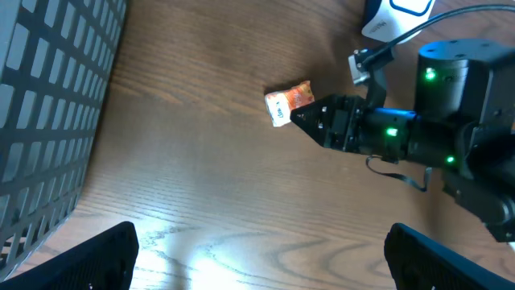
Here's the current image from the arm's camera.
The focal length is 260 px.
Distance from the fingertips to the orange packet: 32.1 centimetres.
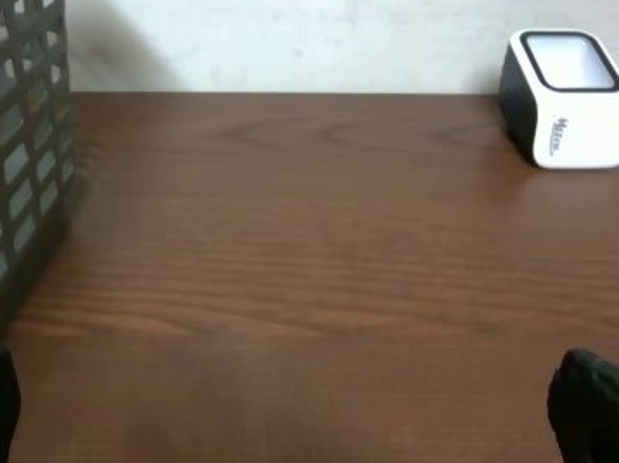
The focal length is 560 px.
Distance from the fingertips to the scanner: 44.4 centimetres.
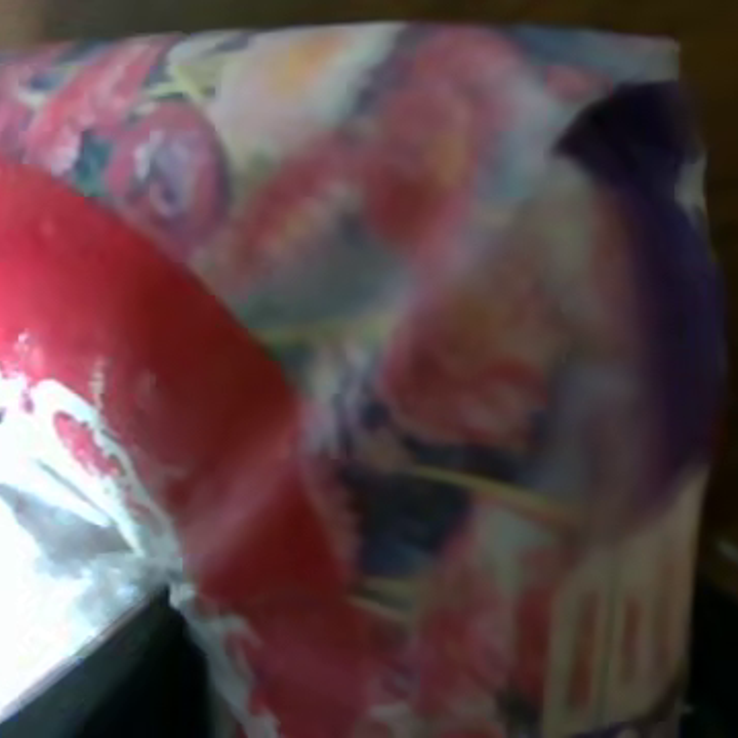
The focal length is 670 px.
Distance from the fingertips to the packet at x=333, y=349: 5.3 centimetres.
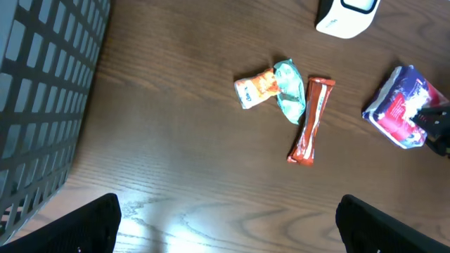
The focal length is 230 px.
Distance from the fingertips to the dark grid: 20.3 centimetres.
